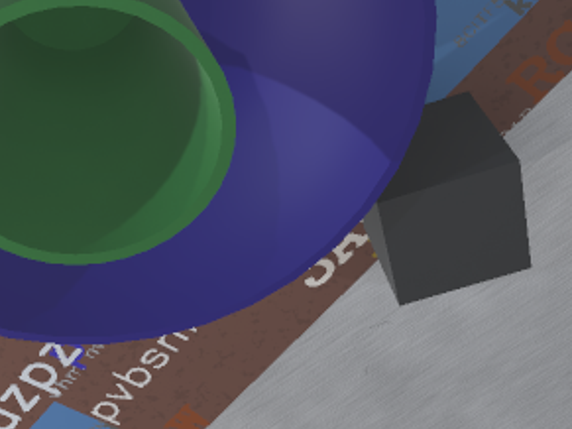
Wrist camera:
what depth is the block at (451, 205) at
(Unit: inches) 11.7 in
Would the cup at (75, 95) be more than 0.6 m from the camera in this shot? no
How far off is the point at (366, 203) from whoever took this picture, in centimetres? 28.4 cm
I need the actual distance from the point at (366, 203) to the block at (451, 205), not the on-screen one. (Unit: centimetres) 2.8 cm
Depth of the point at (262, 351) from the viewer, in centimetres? 37.5 cm
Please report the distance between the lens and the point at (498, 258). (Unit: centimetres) 31.3 cm
